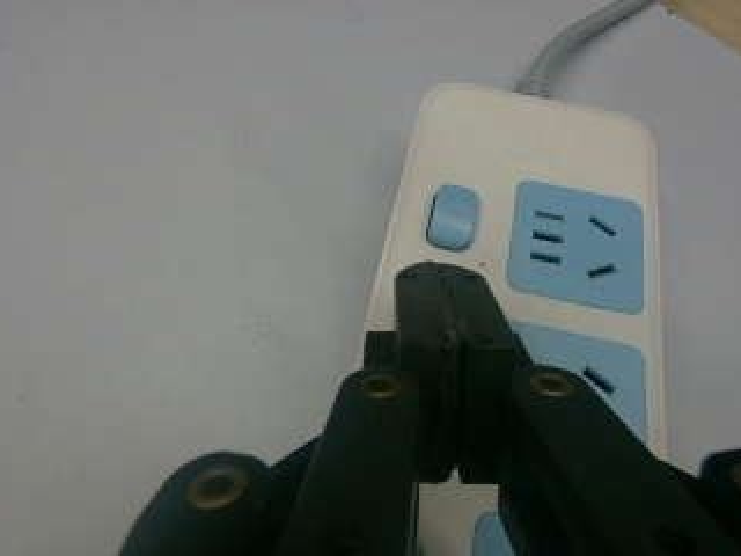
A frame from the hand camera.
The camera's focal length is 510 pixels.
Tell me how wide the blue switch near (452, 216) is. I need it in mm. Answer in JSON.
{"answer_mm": 11}
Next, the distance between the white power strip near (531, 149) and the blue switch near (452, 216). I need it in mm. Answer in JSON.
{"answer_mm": 34}
